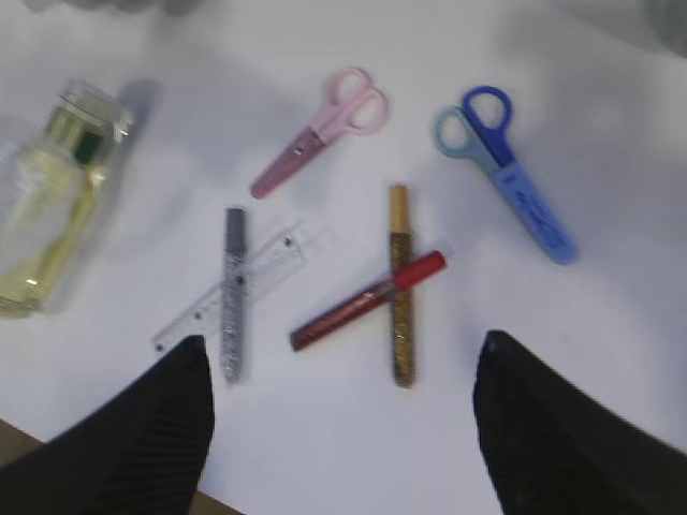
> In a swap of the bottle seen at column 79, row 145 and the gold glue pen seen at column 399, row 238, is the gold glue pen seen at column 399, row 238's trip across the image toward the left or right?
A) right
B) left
B)
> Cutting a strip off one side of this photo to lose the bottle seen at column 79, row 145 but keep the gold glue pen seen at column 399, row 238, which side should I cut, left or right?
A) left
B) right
A)
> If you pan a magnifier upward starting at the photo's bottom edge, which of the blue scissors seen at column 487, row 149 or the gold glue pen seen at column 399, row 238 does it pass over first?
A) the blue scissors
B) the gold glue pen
B)
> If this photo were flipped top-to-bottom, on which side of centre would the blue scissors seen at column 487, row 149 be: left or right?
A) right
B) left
A)
